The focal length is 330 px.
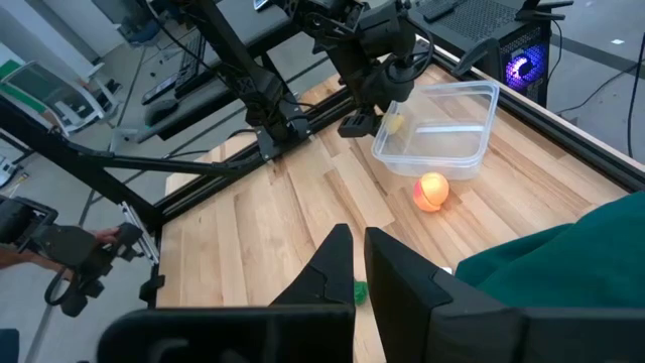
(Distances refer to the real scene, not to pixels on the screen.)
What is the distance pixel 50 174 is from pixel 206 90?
4.25 m

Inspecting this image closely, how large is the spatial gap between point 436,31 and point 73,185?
393.1cm

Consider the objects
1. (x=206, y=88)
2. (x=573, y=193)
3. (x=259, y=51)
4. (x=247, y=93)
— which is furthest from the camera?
(x=206, y=88)

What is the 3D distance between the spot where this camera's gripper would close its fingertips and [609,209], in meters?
0.37

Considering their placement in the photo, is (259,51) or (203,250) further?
(259,51)

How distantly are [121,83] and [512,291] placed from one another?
4.73m

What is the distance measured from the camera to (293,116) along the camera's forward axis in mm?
732

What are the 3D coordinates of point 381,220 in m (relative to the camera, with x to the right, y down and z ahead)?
(0.098, 0.059, 0.521)

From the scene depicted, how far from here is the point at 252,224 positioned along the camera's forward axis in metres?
0.64

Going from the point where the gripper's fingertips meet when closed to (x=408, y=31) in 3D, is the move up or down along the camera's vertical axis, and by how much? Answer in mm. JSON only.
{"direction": "up", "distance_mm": 235}

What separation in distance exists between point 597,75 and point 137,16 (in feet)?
17.83

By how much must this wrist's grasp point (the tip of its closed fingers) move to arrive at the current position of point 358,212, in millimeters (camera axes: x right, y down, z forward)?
(54, 30, 442)

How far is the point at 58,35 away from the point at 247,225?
4.88m

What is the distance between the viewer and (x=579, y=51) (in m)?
1.67

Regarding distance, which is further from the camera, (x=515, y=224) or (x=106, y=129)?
(x=106, y=129)

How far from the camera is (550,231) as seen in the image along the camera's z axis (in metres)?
0.39

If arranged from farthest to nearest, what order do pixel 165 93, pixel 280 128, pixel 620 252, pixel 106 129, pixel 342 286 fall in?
pixel 106 129, pixel 165 93, pixel 280 128, pixel 620 252, pixel 342 286

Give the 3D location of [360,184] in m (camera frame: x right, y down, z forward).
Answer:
(0.073, 0.001, 0.589)

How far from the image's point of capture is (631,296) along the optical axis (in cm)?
30.3

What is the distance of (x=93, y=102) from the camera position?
3.25 m

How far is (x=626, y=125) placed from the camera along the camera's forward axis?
1.32 meters

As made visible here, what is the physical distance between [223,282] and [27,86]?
3653mm

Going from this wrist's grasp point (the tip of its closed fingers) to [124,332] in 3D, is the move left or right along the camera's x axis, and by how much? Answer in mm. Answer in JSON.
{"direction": "left", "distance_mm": 32}

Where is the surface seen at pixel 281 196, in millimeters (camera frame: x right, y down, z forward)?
(-77, 25, 660)

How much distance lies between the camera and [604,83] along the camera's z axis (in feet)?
4.89

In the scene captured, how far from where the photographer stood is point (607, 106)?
55.58 inches
